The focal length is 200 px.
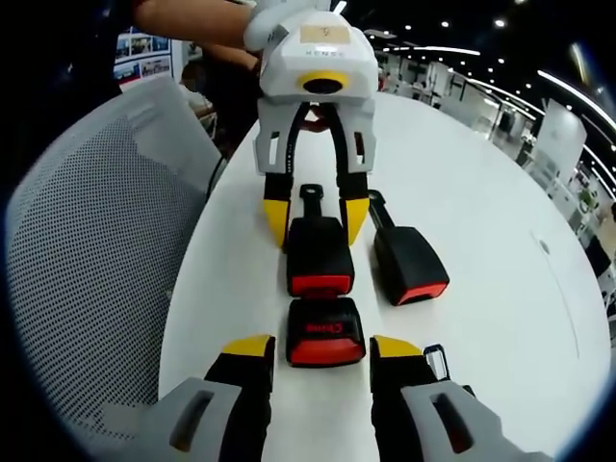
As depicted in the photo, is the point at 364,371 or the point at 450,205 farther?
the point at 450,205

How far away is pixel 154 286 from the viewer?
0.530 ft

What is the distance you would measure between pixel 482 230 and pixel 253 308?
1.065 ft

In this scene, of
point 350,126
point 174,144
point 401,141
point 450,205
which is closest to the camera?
point 350,126

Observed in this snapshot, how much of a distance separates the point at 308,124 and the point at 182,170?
0.18 metres

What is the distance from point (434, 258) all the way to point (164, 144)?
337 mm

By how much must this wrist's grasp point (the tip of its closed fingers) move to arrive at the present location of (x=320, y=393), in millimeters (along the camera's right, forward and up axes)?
(0, -11, -48)

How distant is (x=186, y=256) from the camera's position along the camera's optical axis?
0.606ft

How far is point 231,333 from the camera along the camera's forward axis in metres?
0.14

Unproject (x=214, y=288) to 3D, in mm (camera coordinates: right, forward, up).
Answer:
(-90, 164, -45)

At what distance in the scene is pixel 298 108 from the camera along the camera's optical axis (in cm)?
14.1

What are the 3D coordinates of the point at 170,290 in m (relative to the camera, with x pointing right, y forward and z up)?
(-0.158, 0.179, -0.057)

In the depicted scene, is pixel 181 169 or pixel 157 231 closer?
pixel 157 231

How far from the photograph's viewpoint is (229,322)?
0.14 metres

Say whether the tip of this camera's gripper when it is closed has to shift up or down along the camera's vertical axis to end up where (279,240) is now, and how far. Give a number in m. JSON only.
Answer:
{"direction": "up", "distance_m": 0.060}

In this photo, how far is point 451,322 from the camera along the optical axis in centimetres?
14.8

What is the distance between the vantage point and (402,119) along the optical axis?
602 mm

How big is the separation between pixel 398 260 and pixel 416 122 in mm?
708

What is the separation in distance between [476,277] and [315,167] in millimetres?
274

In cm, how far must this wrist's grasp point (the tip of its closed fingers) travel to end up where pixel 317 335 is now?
0.8

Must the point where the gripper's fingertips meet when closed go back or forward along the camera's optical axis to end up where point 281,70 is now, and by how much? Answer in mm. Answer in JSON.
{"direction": "back", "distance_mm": 43}

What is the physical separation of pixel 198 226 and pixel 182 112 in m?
0.19

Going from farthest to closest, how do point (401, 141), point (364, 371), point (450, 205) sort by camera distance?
point (401, 141)
point (450, 205)
point (364, 371)

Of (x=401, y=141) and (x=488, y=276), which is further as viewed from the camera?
(x=401, y=141)

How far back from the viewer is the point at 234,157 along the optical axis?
330 millimetres

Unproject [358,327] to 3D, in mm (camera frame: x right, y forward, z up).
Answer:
(29, 124, -59)

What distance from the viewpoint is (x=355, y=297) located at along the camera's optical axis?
0.17 meters
